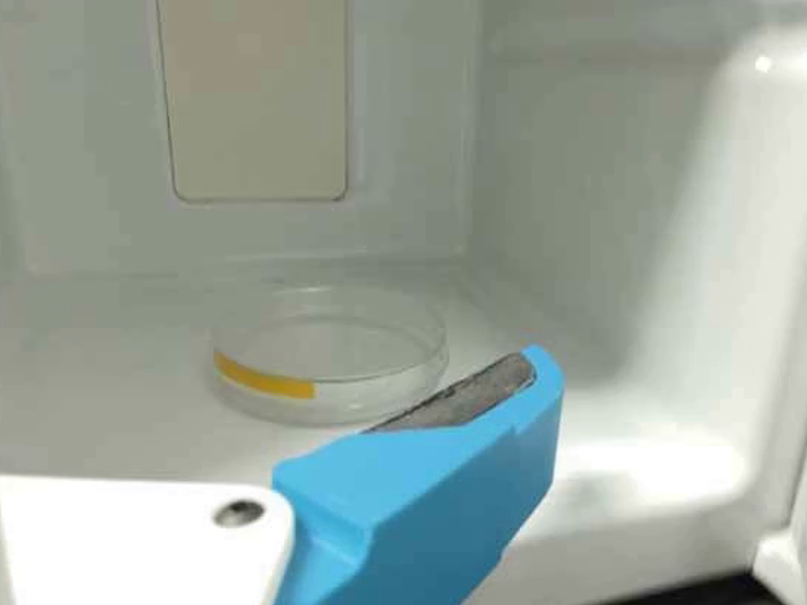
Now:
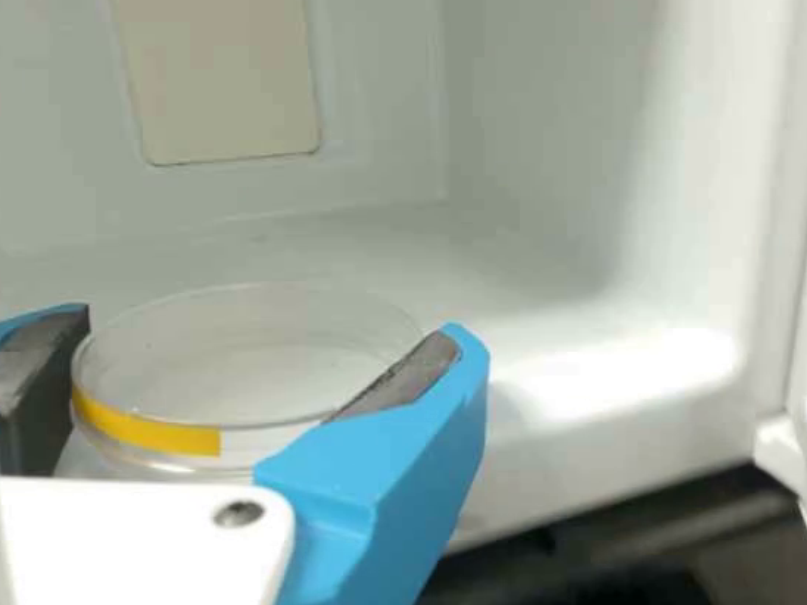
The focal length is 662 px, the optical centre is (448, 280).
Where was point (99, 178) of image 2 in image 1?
[128, 207]
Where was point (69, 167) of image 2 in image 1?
[101, 193]
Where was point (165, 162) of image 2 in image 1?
[194, 197]
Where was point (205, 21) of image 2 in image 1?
[249, 67]
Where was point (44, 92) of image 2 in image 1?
[86, 119]
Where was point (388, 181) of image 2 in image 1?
[408, 233]
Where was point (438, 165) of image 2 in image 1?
[458, 222]
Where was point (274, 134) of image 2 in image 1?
[303, 179]
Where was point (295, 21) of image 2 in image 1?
[335, 74]
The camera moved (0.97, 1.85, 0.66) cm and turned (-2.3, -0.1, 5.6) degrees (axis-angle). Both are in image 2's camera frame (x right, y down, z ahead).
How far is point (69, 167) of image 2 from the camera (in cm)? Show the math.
Same point in image 1: (101, 193)
Lens distortion: small
Without the rotation = (101, 193) rotated by (2.3, 0.1, -5.6) degrees = (93, 200)
Disparity in y = 200 − 167 = 33 px
Pixels from centre = 200 − 280 = -80 px
Depth = (focal length × move down − pixels from centre × move ahead) / disparity = (662 × 1.85 − (-80) × 0.66) / 33 = (1224.7 − (-52.8)) / 33 = 1277.5 / 33 = 38.7 cm
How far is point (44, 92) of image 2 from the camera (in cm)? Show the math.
Same point in image 1: (86, 119)
Lens distortion: small
Without the rotation = (86, 119) rotated by (2.3, 0.1, -5.6) degrees = (69, 127)
Disparity in y = 127 − 92 = 35 px
Pixels from centre = 127 − 280 = -153 px
Depth = (focal length × move down − pixels from centre × move ahead) / disparity = (662 × 1.85 − (-153) × 0.66) / 35 = (1224.7 − (-100.98)) / 35 = 1325.68 / 35 = 37.9 cm
